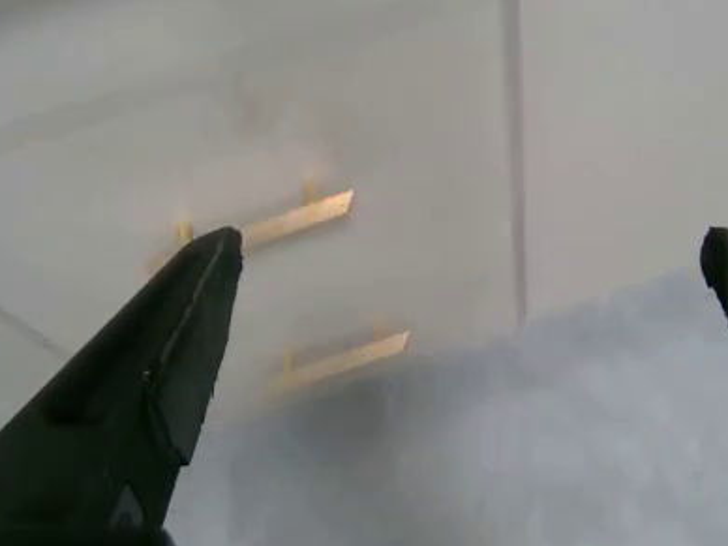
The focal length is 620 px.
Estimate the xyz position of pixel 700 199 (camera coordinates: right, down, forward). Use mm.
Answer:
(373, -81, 643)

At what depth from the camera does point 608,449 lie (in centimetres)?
73.9

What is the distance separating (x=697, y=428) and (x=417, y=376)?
359 mm

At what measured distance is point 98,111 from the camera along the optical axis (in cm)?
39.3

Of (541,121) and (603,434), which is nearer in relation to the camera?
(541,121)

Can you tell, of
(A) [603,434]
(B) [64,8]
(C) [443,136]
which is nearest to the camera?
(B) [64,8]

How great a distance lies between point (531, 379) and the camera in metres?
0.793

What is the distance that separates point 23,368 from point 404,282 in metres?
0.359

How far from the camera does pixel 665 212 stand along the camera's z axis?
2.162 feet

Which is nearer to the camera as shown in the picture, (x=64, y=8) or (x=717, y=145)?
(x=64, y=8)

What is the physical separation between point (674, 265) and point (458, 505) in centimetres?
41.6

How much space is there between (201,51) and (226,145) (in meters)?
0.076

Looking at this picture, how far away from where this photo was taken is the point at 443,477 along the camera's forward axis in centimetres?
76.8

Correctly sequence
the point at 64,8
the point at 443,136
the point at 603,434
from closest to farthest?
the point at 64,8 < the point at 443,136 < the point at 603,434

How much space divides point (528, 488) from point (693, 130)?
18.09 inches

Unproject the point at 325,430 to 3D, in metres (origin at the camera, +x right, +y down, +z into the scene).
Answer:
(-0.049, 0.208, 0.826)

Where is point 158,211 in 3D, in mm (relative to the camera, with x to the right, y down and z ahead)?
(-150, -46, 471)

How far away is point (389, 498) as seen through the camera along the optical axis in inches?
30.33

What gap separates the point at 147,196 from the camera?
0.458 meters

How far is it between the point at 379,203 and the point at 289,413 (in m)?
0.420

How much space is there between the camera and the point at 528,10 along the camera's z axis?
1.286ft

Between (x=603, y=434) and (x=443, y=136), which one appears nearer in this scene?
(x=443, y=136)

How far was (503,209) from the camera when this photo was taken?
0.576 metres
